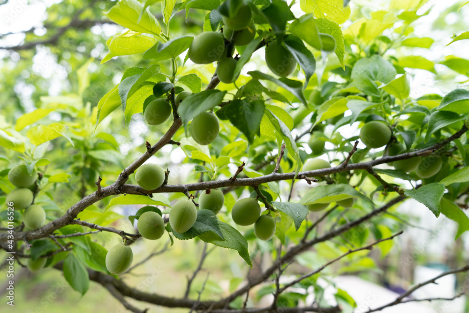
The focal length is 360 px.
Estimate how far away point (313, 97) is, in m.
0.48
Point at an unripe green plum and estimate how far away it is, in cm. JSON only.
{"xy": [207, 48], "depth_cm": 25.2}
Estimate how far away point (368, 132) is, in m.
0.36
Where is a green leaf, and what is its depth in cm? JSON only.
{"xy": [331, 194], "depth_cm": 33.3}
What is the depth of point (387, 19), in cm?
44.8
